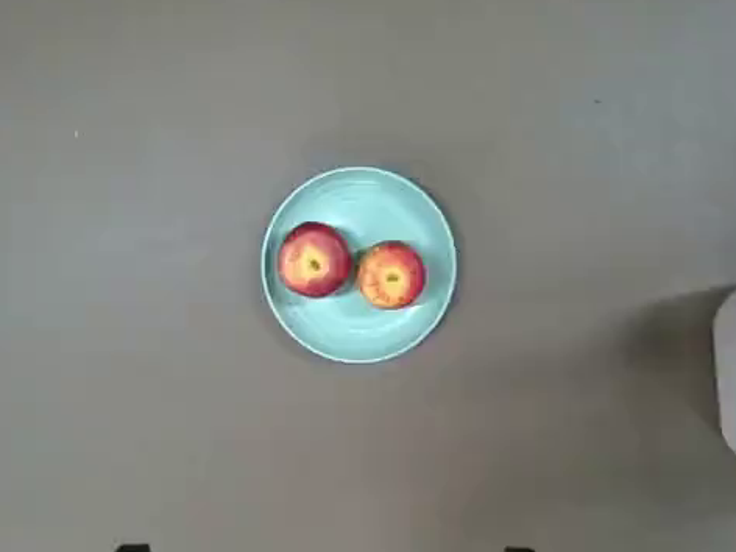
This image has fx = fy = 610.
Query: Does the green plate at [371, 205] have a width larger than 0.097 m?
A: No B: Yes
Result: B
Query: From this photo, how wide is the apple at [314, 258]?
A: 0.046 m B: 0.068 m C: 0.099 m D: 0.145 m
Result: B
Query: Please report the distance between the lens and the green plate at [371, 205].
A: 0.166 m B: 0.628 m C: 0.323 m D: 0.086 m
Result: B
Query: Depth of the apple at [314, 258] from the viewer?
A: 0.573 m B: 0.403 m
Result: A
